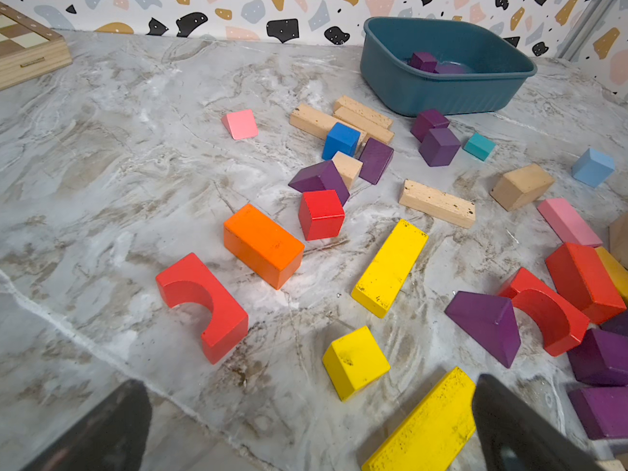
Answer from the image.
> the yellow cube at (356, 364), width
about 3 cm
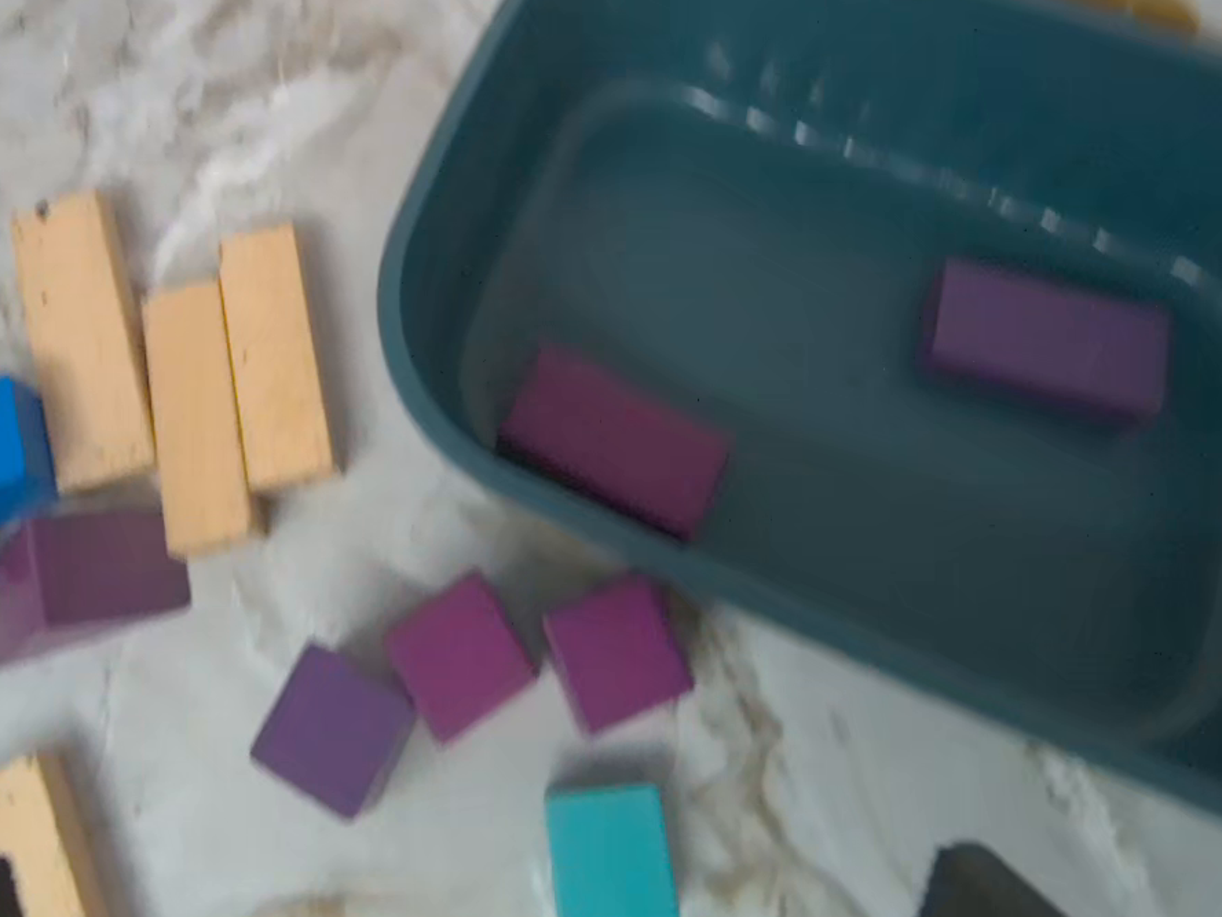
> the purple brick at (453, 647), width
about 3 cm
